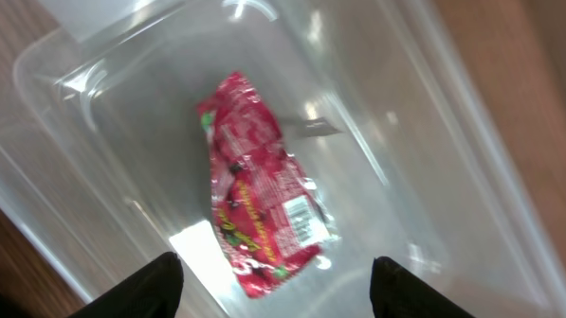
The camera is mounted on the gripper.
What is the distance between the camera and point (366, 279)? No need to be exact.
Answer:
Maybe 26 cm.
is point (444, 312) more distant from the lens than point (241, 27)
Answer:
Nope
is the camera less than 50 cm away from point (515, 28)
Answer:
Yep
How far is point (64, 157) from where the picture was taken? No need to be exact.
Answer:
19 cm or so.
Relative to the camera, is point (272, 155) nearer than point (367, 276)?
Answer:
Yep
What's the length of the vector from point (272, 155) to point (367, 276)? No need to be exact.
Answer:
approx 14 cm
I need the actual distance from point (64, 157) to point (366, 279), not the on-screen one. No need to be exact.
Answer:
Just about 24 cm.
